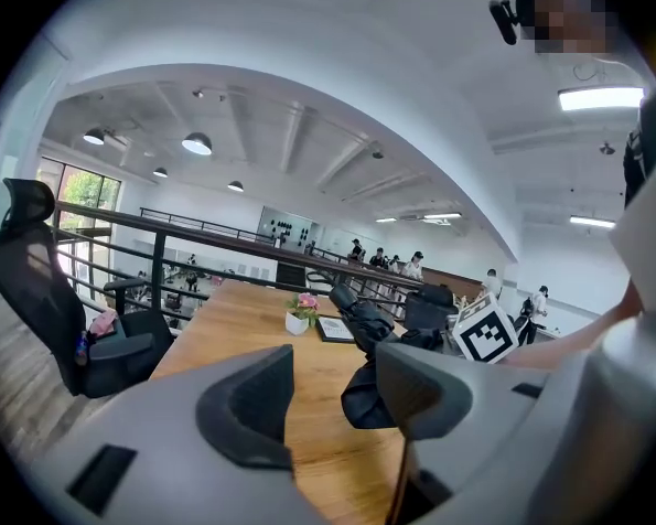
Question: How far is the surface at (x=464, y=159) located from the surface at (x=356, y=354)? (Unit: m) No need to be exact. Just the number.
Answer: 2.4

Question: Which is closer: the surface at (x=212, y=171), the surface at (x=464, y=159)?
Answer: surface at (x=464, y=159)

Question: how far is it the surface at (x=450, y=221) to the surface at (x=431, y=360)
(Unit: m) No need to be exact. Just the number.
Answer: 5.5

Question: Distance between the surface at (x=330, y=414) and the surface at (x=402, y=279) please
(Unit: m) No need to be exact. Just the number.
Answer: 1.3

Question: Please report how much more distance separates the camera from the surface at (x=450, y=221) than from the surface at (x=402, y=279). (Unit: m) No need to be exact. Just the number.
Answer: 2.7

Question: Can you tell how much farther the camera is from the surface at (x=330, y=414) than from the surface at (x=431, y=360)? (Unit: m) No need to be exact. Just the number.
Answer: 0.2

